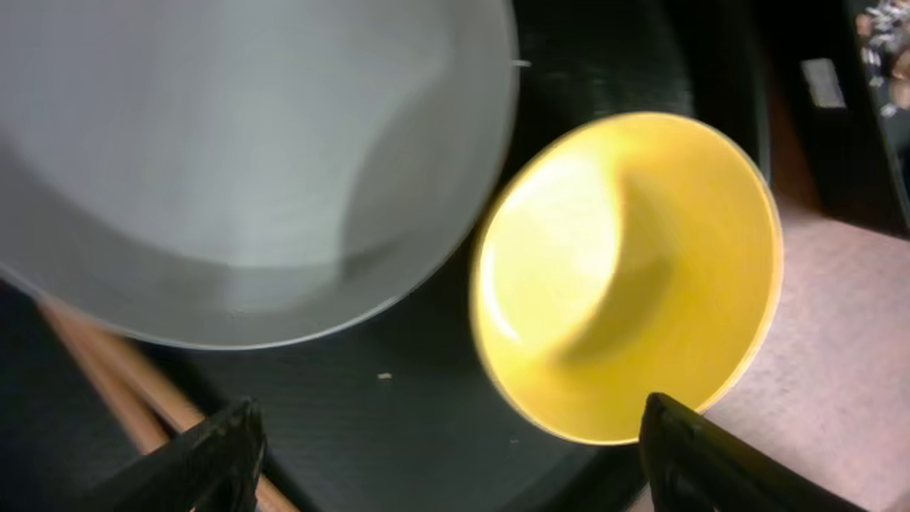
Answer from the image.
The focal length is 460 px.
gripper-frame in-plane fingertip move to the black tray at (403, 443): Left: 2.2 centimeters, down: 9.0 centimeters.
